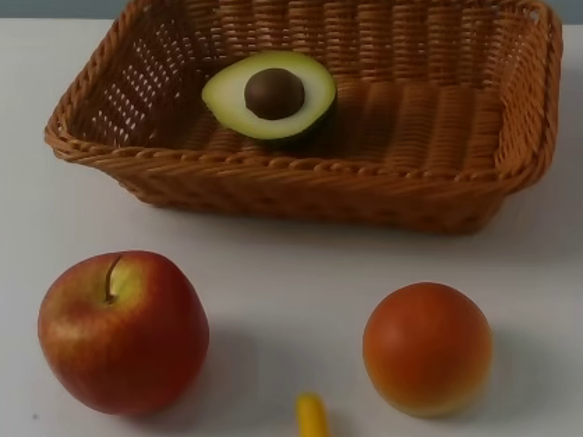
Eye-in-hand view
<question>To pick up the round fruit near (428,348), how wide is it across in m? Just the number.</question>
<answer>0.064</answer>
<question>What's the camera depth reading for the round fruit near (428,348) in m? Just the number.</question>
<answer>0.403</answer>
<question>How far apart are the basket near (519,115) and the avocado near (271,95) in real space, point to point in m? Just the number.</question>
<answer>0.160</answer>
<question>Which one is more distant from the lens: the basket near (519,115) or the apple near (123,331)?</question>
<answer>basket</answer>
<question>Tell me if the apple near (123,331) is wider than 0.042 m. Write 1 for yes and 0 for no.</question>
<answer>1</answer>
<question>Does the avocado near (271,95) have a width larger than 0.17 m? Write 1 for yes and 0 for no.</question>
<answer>0</answer>
